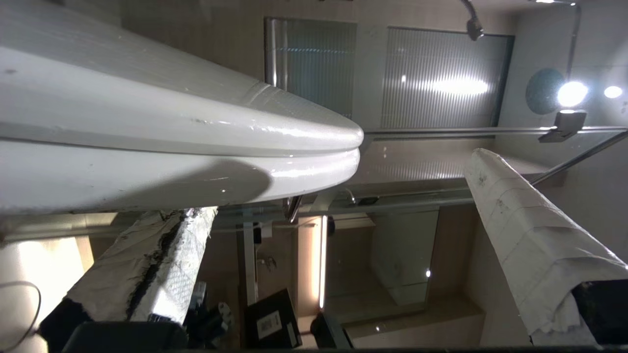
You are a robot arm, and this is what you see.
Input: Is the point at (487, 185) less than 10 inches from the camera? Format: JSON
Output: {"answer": true}
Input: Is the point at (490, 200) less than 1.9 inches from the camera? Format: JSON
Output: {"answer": false}
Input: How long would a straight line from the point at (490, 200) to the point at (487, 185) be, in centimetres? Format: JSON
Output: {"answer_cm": 0.8}
